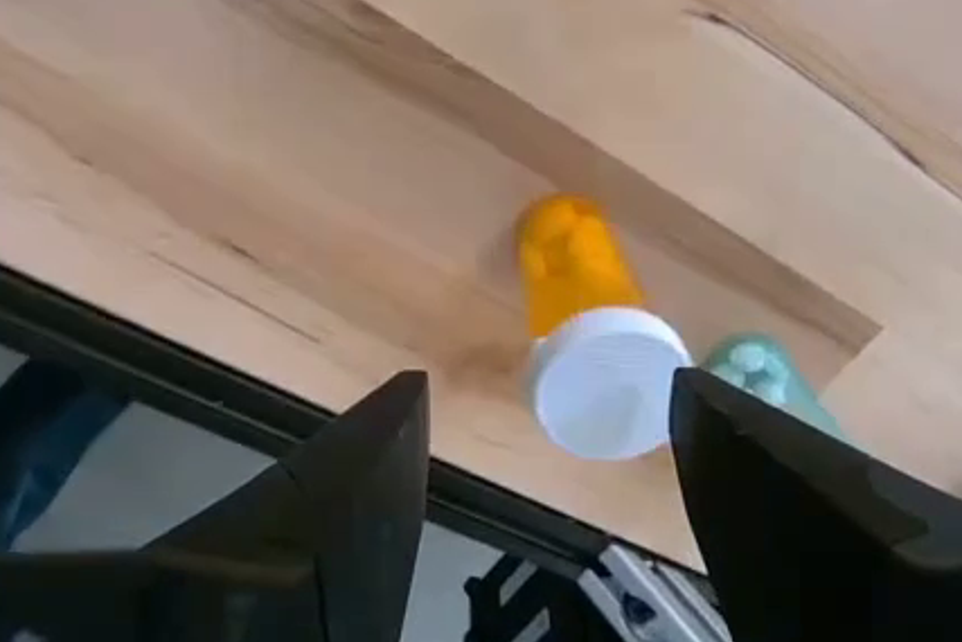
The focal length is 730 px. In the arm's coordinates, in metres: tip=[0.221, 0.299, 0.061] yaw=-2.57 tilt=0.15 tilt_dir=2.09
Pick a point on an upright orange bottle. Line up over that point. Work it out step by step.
Upright orange bottle: at (593, 345)
Where the gripper would land: (557, 366)
Gap right in the image ≈ 0.005 m
Gap up in the image ≈ 0.004 m
Image right, in the arm's axes = (cos(yaw), sin(yaw)) = (cos(-2.57), sin(-2.57)) = (-0.841, -0.541)
Image up, in the arm's axes = (-sin(yaw), cos(yaw)) = (0.541, -0.841)
Move = gap right · image right + gap up · image up = 0.005 · (-0.841, -0.541) + 0.004 · (0.541, -0.841) = (-0.002, -0.006) m
New position = tip + move = (0.221, 0.299) + (-0.002, -0.006) = (0.219, 0.293) m
Length of the move = √((-0.002)² + (-0.006)²) = 0.006 m
Lined up to begin with (within 0.02 m)? 0.006 < 0.02, so yes
